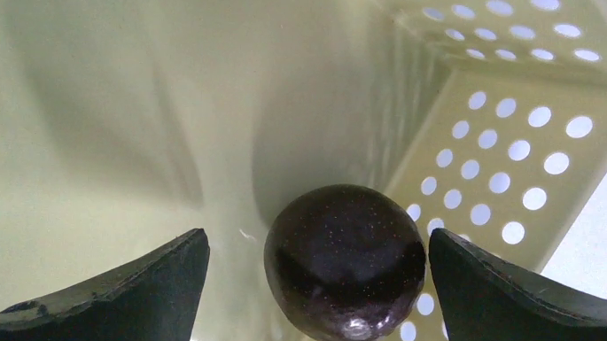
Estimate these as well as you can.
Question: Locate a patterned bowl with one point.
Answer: No patterned bowl visible

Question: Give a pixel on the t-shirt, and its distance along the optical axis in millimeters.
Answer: T-shirt not visible

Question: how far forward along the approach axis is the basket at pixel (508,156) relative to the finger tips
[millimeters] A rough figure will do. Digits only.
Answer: 26

